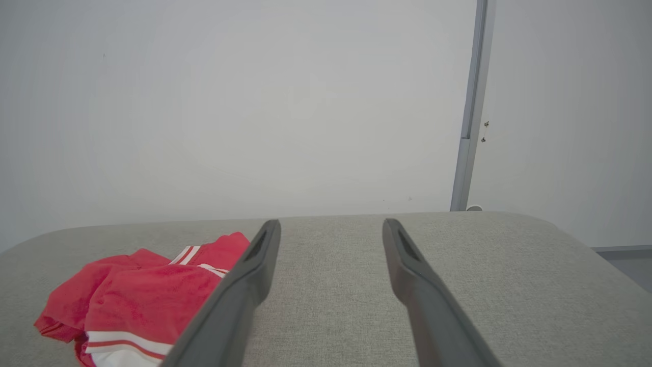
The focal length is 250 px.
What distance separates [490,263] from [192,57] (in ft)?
2.101

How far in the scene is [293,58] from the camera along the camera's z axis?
1.668 ft

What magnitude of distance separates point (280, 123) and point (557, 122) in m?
0.636

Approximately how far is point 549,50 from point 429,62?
27.3 cm

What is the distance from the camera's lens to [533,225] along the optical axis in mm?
411

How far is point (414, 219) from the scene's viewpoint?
43.3cm

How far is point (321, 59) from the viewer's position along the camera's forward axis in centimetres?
50.7

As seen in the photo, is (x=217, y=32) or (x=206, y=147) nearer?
(x=217, y=32)

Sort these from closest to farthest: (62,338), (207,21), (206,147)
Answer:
1. (62,338)
2. (207,21)
3. (206,147)

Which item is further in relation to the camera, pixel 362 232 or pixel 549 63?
pixel 549 63

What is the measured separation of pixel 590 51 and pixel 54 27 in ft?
3.795

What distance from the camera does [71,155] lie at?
61.9 cm

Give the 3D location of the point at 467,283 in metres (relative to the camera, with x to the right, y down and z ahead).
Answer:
(0.165, 0.116, 0.291)

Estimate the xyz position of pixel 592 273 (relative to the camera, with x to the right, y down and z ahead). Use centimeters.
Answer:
(33.1, 11.2, 29.7)

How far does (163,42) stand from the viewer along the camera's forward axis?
20.02 inches

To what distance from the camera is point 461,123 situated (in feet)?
1.763

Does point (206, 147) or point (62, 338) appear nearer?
point (62, 338)

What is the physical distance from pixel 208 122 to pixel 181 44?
0.164m

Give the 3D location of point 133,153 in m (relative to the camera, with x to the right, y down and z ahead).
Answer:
(-0.468, -0.072, 0.606)

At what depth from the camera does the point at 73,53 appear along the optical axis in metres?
0.523

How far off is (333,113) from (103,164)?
594 millimetres

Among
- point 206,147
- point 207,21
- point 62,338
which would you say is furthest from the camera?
point 206,147

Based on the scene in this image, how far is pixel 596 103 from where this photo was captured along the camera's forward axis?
0.546 metres
